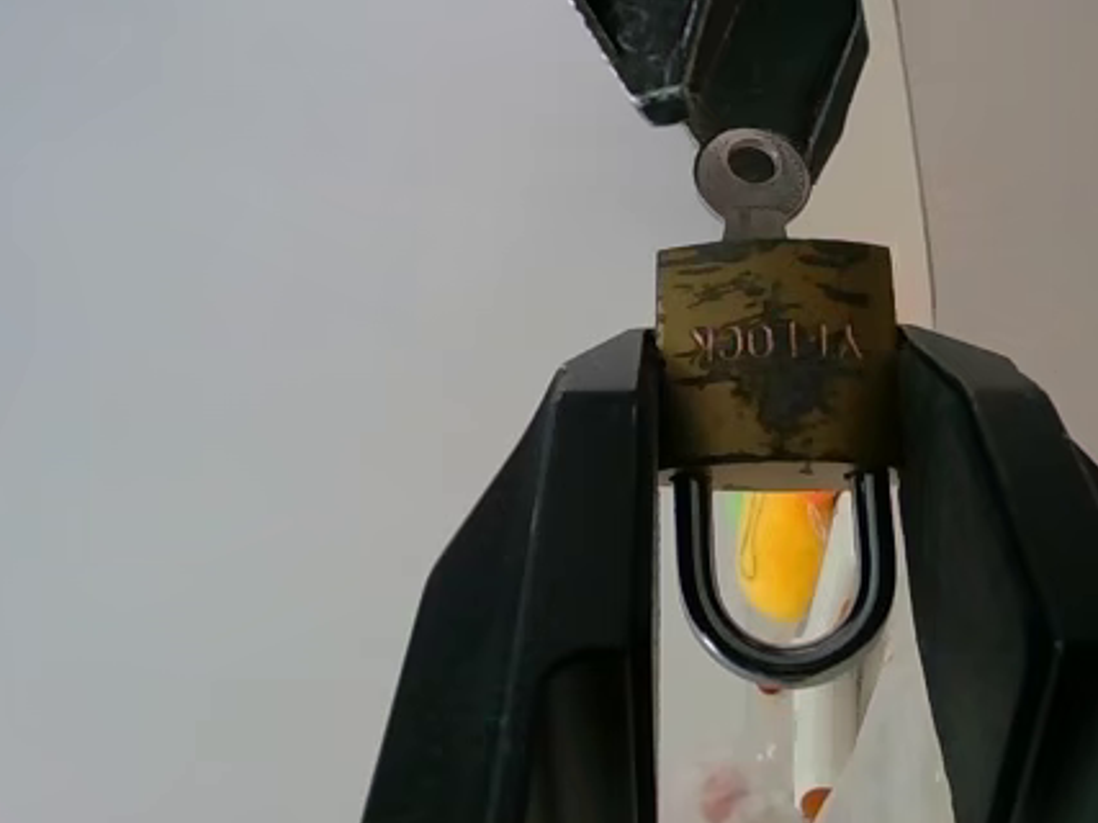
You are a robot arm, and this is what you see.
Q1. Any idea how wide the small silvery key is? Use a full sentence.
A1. The width of the small silvery key is 12mm.

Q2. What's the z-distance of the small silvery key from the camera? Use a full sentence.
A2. The distance between the camera and the small silvery key comes out to 105mm.

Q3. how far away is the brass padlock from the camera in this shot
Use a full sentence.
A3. Relative to the camera, the brass padlock sits at a depth of 92mm.

